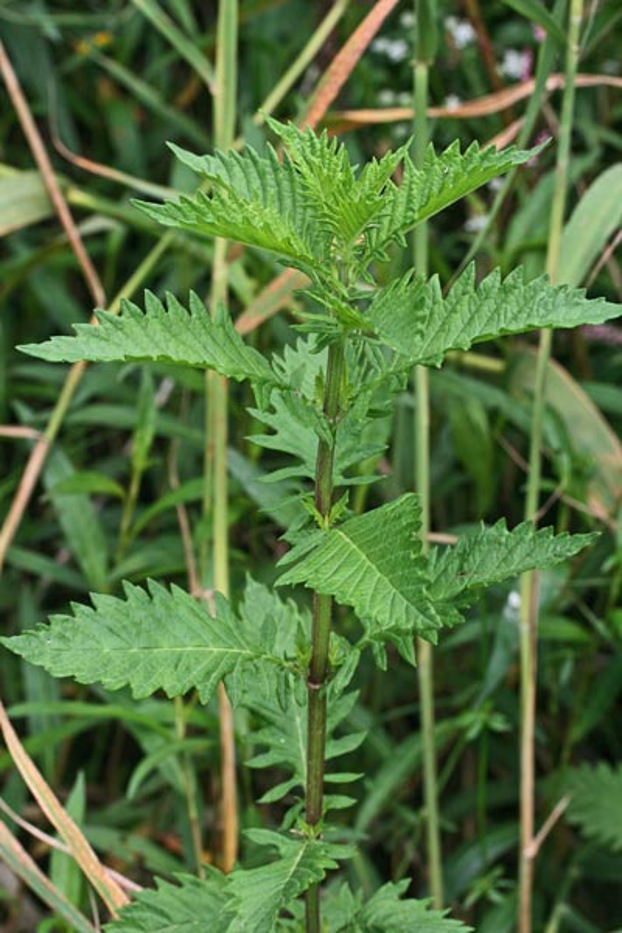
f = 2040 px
Measured in 3D, the distance from point (481,560) to the green leaf near (160,339) is 11.9 cm.
From the lens, the green leaf near (160,339) is about 54.5 cm away.
Point (506,319) is at a depth of 54.4 cm.
Point (305,157) lies at roughly 55.4 cm from the camera.
Taking depth into account, point (328,677) and point (506,319) are 13.0 cm apart.
The z-distance from the camera to point (481,560) is 59.3 cm.
As far as I can tell, point (328,677) is 60.9 cm from the camera.
